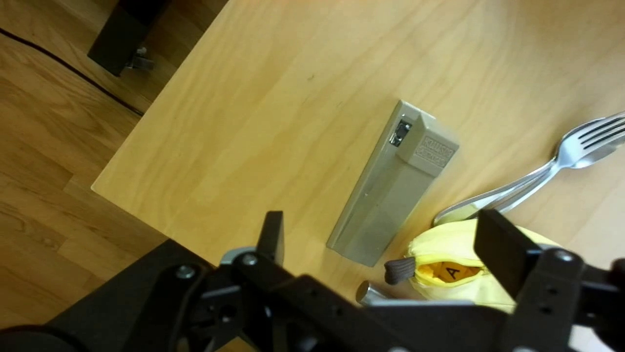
How far off is the fork at x=569, y=154 from whoever took this picture?
(A) 196 millimeters
(B) 322 millimeters
(C) 73 millimeters
(D) 120 millimeters
Answer: (B)
What's the depth to the point at x=6, y=270?
(A) 994 millimeters
(B) 2872 millimeters
(C) 1690 millimeters
(D) 4880 millimeters
Answer: (A)
What's the camera depth reading for the point at x=227, y=119?
(A) 538 millimeters
(B) 1036 millimeters
(C) 280 millimeters
Answer: (C)
